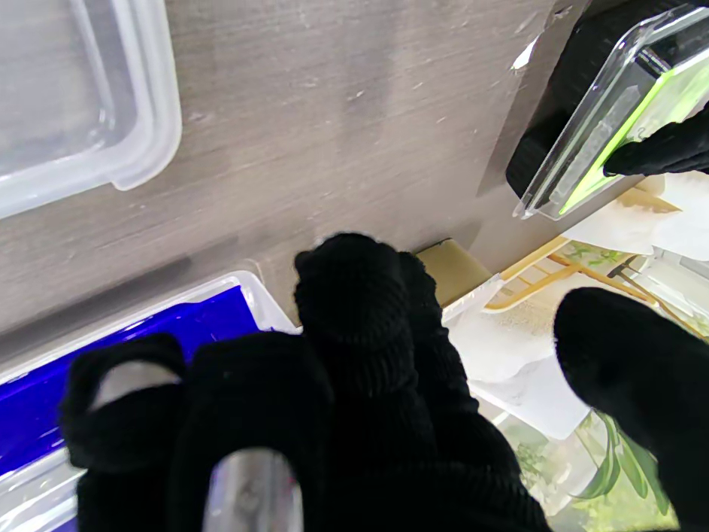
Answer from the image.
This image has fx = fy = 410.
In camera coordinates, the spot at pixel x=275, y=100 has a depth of 5.8 in.
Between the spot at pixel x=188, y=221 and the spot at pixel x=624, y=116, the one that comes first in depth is the spot at pixel x=188, y=221.
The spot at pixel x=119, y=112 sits 4.2 in from the camera.
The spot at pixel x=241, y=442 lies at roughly 1.9 in from the camera.
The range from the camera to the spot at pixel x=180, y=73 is 4.7 in.
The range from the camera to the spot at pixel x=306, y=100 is 6.2 in.
